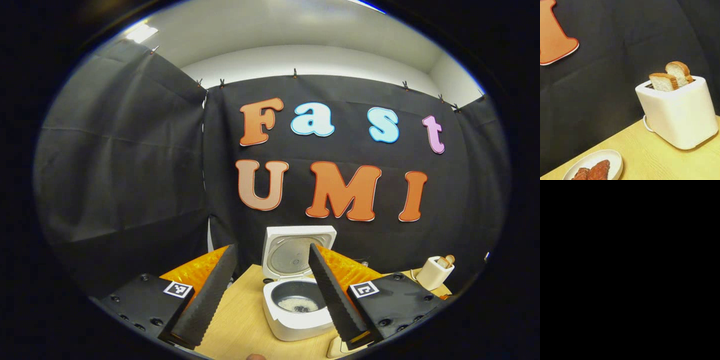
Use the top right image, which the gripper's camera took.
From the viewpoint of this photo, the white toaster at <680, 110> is thirty-eight centimetres away.
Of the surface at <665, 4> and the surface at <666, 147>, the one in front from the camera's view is the surface at <666, 147>.
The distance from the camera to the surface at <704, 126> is forty centimetres.
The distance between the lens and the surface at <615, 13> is sixty-nine centimetres.
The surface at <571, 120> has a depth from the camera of sixty-seven centimetres.
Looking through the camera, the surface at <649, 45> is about seventy-four centimetres away.
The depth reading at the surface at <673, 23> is seventy-six centimetres.
